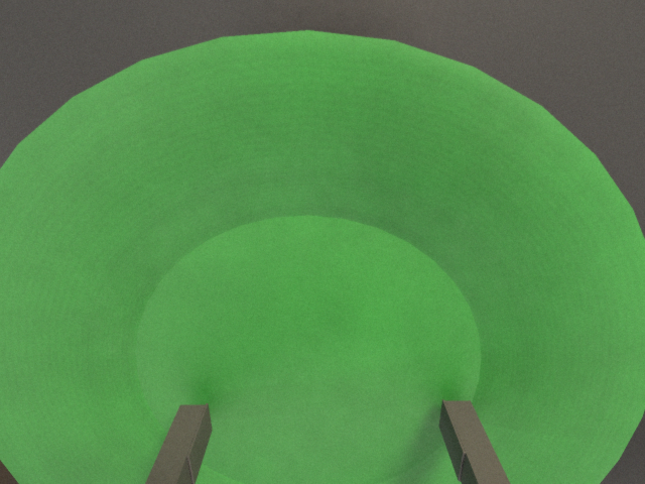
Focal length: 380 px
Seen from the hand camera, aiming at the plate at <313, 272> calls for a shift up.
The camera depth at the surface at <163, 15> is 8.3 cm.
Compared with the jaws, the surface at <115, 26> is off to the left.
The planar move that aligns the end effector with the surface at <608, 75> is 6.5 cm right and 9.6 cm up.
